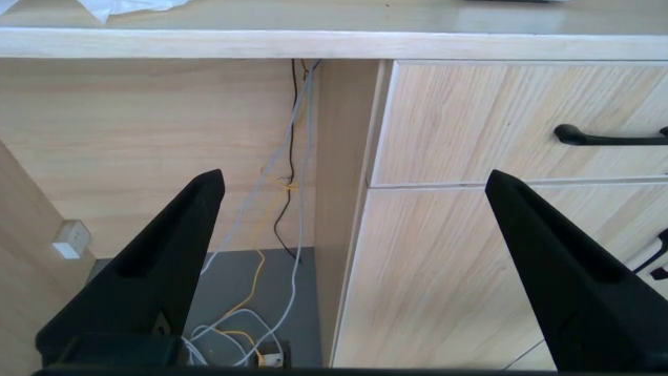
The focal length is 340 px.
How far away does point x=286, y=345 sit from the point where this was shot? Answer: Approximately 0.964 metres.
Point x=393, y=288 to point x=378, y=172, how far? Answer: Approximately 0.251 metres.
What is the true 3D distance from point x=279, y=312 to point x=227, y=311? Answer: Approximately 0.158 metres.
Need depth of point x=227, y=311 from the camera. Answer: Approximately 1.013 metres.
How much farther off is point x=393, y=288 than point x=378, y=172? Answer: Approximately 0.178 metres.
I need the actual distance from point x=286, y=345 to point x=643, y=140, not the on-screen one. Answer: Approximately 0.914 metres.
